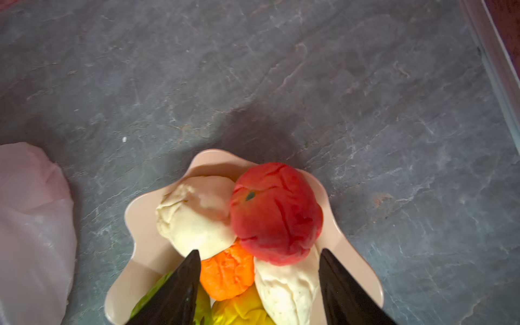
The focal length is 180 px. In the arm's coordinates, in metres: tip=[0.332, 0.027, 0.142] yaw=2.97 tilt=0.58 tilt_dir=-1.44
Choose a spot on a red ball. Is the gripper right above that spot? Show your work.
Red ball: pixel (275, 214)
Spot straight below the gripper: (260, 248)
Offset right in the picture ≈ 0.010 m
Offset up in the picture ≈ 0.020 m
Picture right, in the arm's axes = (cos(yaw), sin(yaw)) = (cos(2.97), sin(2.97)) = (-0.985, 0.171)
Picture up, in the arm's axes = (-sin(yaw), cos(yaw)) = (-0.171, -0.985)
Move = offset right × picture right + offset up × picture up = 0.010 × (-0.985, 0.171) + 0.020 × (-0.171, -0.985) = (-0.013, -0.018) m
New position = tip + move = (0.332, 0.027) + (-0.013, -0.018) = (0.319, 0.009) m
Length of the move = √((-0.013)² + (-0.018)²) = 0.022 m
Lined up (within 0.02 m)? 0.022 ≥ 0.02, so no
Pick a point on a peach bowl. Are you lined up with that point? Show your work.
Peach bowl: pixel (141, 253)
Spot straight below the gripper: (260, 248)
Offset right in the picture ≈ -0.144 m
Offset up in the picture ≈ -0.038 m
Picture right, in the arm's axes = (cos(yaw), sin(yaw)) = (cos(2.97), sin(2.97)) = (-0.985, 0.171)
Picture up, in the arm's axes = (-sin(yaw), cos(yaw)) = (-0.171, -0.985)
Move = offset right × picture right + offset up × picture up = -0.144 × (-0.985, 0.171) + (-0.038) × (-0.171, -0.985) = (0.148, 0.013) m
New position = tip + move = (0.332, 0.027) + (0.148, 0.013) = (0.480, 0.040) m
Length of the move = √(0.148² + 0.013²) = 0.149 m
Lined up (within 0.02 m)? 0.149 ≥ 0.02, so no
